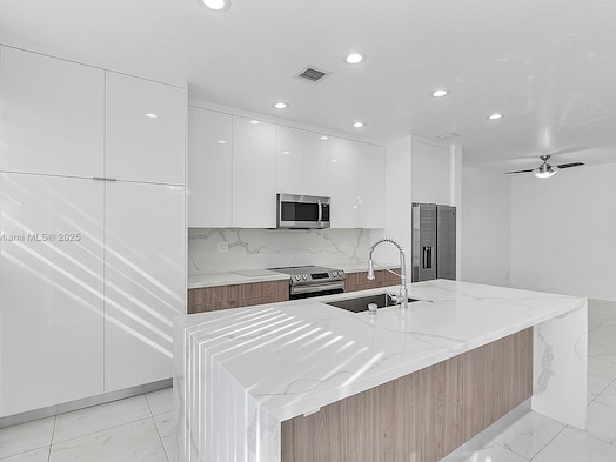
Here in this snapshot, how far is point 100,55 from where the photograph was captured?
8.07 feet

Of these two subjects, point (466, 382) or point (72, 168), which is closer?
point (466, 382)

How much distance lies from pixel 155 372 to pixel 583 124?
194 inches

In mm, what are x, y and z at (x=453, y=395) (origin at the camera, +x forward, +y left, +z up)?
(1884, -778, -883)

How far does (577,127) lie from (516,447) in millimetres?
3613

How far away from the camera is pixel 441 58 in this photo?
247 centimetres

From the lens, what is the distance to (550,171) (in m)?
5.28

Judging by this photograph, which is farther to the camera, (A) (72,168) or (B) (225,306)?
(B) (225,306)

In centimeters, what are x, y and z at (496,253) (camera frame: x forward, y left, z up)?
(711, -378, -45)

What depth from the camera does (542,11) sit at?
6.37 feet

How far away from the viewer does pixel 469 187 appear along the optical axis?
6.60 m

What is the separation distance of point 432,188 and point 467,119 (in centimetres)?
111

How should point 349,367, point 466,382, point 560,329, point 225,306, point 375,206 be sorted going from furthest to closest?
point 375,206 > point 225,306 > point 560,329 > point 466,382 > point 349,367

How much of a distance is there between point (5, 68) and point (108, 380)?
2.20 metres

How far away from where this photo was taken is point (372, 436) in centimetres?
148

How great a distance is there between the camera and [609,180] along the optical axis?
20.2ft

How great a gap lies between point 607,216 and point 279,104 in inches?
246

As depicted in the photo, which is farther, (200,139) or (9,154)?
(200,139)

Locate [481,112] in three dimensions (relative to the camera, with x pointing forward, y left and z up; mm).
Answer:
(3545, -1721, 1177)

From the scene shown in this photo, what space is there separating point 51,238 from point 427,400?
2528 millimetres

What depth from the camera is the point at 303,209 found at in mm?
3909

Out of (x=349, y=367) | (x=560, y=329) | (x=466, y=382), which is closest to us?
(x=349, y=367)

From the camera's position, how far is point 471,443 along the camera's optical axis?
2009 mm
